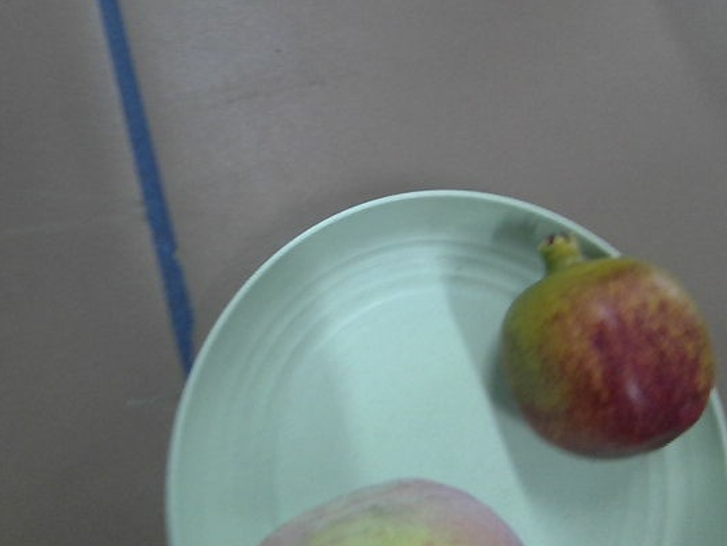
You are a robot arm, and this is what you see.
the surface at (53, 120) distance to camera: 28cm
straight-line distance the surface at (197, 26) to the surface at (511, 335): 21cm
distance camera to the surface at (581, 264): 25cm
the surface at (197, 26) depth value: 31cm
